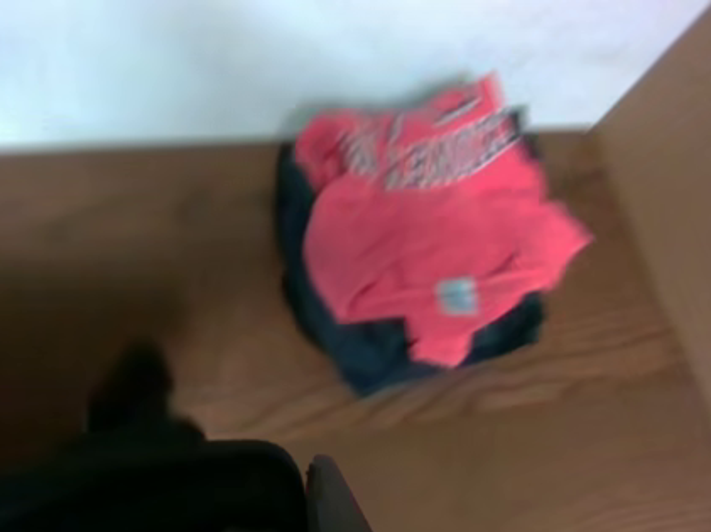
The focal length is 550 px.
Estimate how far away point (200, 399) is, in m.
0.53
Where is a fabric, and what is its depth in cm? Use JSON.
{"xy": [439, 235], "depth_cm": 51.1}
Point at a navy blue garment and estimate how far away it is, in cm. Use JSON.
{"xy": [365, 347], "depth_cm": 50.3}
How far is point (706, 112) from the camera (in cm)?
57.2
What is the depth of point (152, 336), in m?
0.55
